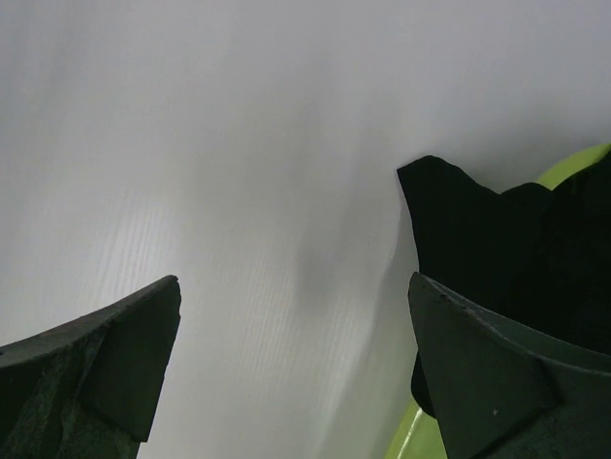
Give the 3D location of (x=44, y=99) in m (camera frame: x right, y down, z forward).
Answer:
(-0.217, -0.108, 0.312)

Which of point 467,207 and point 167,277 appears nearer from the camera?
point 167,277

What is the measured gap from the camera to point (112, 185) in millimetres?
302

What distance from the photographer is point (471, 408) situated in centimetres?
9.7

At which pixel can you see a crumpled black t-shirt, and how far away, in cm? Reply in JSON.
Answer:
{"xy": [480, 229], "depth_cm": 20.1}

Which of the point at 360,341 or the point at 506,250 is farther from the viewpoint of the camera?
the point at 360,341

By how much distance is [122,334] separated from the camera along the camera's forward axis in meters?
0.098

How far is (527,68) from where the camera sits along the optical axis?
0.266 meters

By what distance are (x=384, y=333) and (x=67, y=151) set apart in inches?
11.39

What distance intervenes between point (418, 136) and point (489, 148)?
5.0 cm

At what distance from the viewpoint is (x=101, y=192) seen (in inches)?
11.94

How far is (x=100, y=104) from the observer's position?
0.306 metres

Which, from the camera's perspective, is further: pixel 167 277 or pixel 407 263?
pixel 407 263

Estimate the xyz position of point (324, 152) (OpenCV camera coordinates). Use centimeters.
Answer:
(1.4, -5.7, 28.2)

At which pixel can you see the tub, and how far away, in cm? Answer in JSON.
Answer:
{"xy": [422, 438], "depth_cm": 26.1}

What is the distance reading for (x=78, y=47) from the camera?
0.310m

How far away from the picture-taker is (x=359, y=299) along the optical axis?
0.904ft

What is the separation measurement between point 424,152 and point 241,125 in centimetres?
13.8

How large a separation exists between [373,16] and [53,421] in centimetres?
30.3
